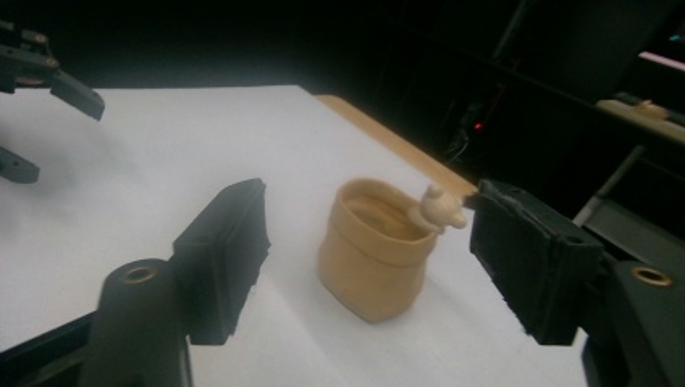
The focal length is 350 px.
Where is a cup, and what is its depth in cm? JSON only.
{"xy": [375, 245], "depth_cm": 22.5}
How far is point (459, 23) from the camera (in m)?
1.505
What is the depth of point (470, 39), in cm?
161.1
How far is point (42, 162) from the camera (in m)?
0.307
